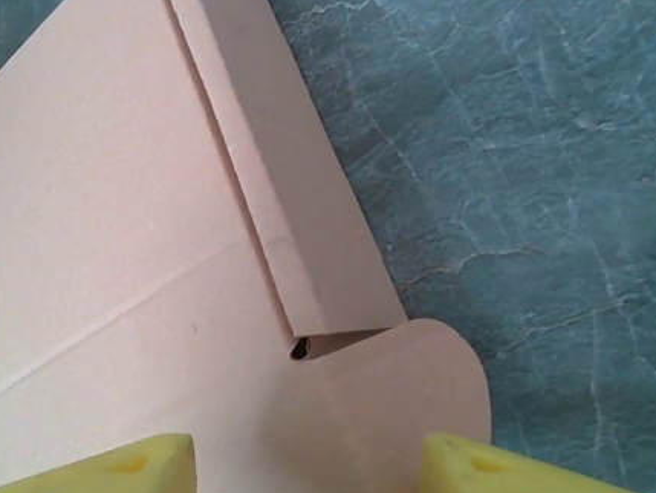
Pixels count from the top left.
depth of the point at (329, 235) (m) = 0.121
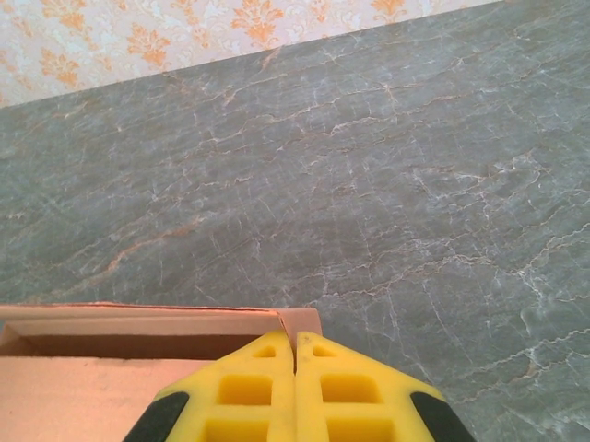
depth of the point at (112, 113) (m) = 0.441
